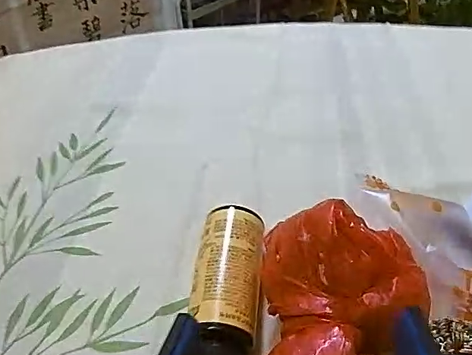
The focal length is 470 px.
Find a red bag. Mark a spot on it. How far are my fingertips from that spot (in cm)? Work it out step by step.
Where the fingertips would meet: at (295, 330), depth ~ 13.1 cm
Red bag: at (326, 268), depth ~ 13.2 cm
Forward = object depth - fingertip depth = 13.2 - 13.1 = 0.1 cm
Right of the fingertips ~ 0.9 cm
Down from the fingertips ~ -1.8 cm
Straight-line distance = sqrt(forward**2 + right**2 + down**2) = sqrt(0.1**2 + 0.9**2 + (-1.8)**2) = 2.0 cm
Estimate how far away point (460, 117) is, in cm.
25.1
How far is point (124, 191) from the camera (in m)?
0.211
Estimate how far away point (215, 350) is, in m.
0.135
